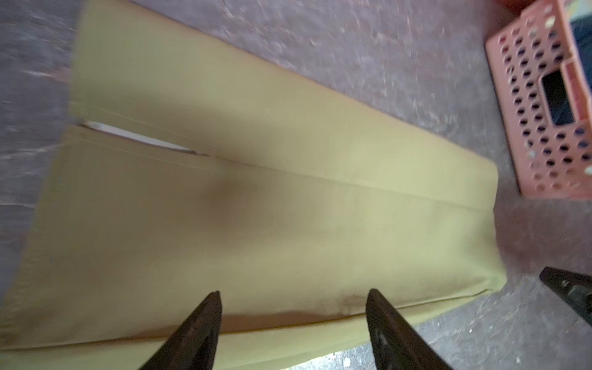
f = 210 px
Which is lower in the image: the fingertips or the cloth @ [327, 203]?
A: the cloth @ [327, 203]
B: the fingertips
B
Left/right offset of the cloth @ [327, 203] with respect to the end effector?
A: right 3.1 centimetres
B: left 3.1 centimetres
A
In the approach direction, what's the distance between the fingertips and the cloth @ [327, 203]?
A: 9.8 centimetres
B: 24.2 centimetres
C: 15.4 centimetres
A
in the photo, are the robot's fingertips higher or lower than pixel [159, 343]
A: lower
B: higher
B
